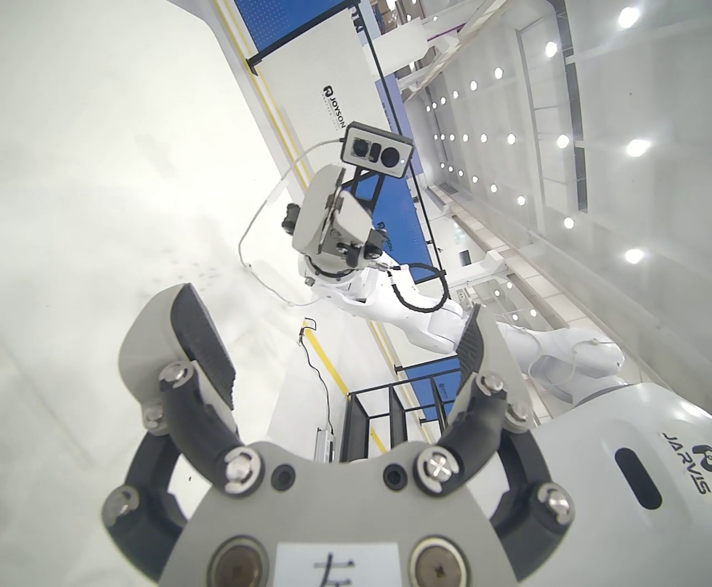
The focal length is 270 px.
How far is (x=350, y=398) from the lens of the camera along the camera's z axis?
98.12 inches

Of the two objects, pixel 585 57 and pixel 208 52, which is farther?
pixel 585 57

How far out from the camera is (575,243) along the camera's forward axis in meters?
4.07

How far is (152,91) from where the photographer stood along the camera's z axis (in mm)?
311

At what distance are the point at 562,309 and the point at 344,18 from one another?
4.99 m

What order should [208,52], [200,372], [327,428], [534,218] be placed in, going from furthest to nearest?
1. [534,218]
2. [327,428]
3. [208,52]
4. [200,372]

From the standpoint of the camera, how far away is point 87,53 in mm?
233

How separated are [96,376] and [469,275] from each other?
19.836ft

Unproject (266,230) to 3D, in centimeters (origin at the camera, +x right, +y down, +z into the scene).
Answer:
(-15.2, -12.3, 51.3)

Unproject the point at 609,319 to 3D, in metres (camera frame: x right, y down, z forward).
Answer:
(4.040, 0.387, 3.839)

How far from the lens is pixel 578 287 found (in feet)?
13.87

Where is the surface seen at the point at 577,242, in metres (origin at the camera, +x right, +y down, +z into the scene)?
(3.661, -0.822, 4.040)

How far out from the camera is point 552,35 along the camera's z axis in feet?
9.88

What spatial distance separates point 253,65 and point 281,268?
2.74 meters

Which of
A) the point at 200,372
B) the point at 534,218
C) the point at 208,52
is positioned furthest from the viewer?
the point at 534,218

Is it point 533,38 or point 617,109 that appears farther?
point 533,38

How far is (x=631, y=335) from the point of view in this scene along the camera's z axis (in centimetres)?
356.0

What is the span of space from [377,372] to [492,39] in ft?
18.07

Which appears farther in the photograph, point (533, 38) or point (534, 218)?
point (534, 218)

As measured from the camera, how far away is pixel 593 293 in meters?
3.98

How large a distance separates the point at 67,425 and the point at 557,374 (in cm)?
63.1

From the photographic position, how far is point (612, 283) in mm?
3679

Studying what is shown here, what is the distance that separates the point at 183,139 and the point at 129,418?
344mm
